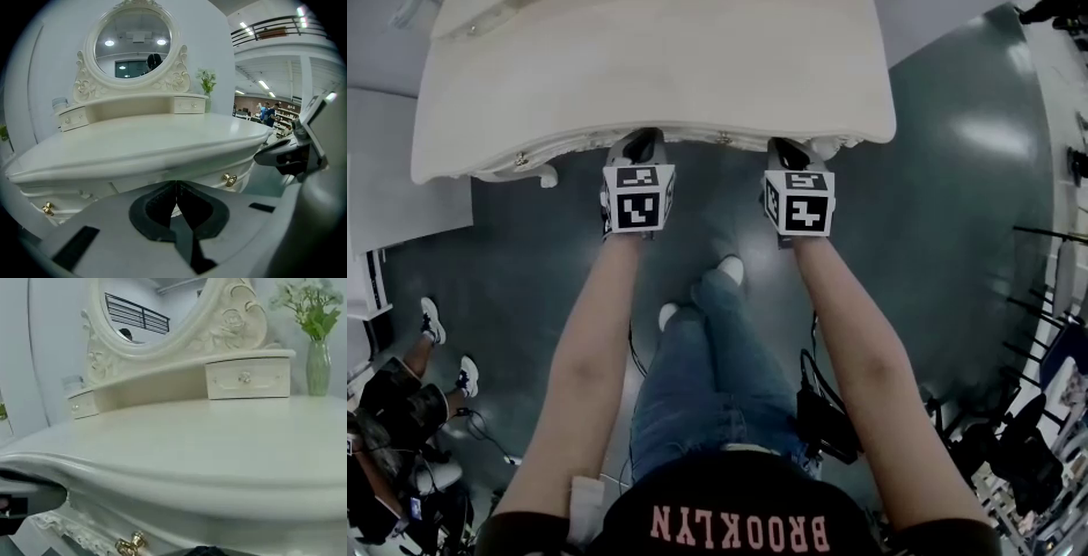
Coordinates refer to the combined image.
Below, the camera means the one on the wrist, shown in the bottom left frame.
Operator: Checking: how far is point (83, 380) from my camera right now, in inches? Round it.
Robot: Approximately 29 inches.
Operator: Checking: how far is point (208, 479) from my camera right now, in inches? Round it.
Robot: Approximately 3 inches.
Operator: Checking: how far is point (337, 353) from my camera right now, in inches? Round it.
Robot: Approximately 12 inches.
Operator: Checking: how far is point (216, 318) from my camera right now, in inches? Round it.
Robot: Approximately 17 inches.
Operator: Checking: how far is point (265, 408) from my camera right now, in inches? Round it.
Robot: Approximately 8 inches.
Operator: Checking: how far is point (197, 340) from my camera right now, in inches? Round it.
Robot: Approximately 19 inches.
